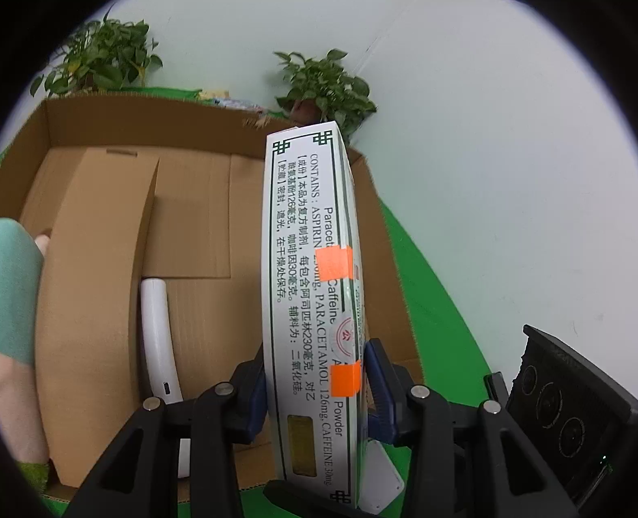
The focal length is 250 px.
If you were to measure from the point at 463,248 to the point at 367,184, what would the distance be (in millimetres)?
411

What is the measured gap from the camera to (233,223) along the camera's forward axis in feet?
0.884

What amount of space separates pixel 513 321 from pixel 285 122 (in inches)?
25.62

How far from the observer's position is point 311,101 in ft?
2.814

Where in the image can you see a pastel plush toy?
[12, 321]

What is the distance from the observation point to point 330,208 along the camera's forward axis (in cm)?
9.7

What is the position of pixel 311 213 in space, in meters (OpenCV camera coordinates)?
(-0.003, -0.018, 0.099)

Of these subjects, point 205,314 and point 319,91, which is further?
point 319,91

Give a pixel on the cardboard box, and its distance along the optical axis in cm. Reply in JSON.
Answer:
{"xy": [190, 223], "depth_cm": 24.0}

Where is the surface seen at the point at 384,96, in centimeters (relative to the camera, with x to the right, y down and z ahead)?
(26.2, -67.3, 84.4)

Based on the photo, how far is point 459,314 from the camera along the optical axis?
58.0 cm

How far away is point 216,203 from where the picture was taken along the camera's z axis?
267mm

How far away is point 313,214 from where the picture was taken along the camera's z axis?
0.098 m

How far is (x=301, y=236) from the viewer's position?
0.322 feet

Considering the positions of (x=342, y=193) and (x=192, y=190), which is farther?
(x=192, y=190)

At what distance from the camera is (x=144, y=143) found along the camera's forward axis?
8.79 inches

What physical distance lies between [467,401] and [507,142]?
0.647 m

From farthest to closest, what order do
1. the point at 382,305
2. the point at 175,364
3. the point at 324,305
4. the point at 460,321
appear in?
the point at 460,321 > the point at 382,305 > the point at 175,364 > the point at 324,305
